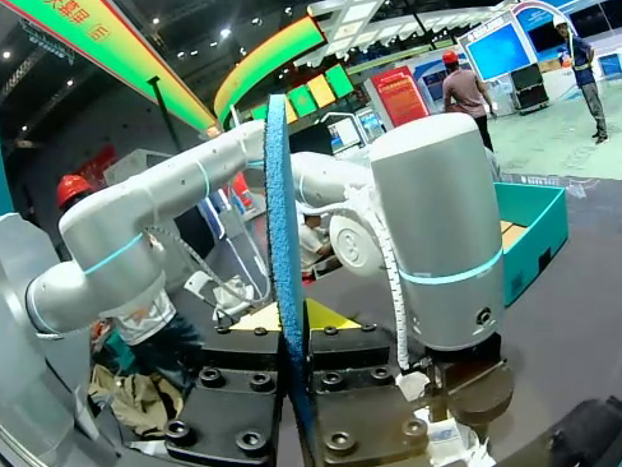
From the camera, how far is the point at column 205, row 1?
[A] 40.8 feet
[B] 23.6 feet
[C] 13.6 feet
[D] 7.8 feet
C
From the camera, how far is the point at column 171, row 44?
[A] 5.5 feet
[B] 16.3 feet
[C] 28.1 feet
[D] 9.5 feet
B
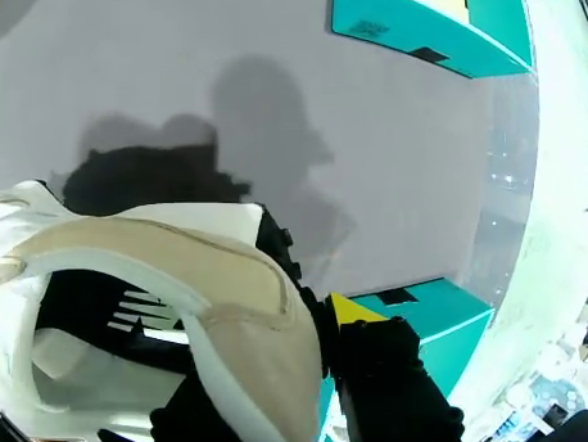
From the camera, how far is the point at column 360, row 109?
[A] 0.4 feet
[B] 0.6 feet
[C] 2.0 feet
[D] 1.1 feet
D
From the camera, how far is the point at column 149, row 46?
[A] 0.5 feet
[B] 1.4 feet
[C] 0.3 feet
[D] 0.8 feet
D
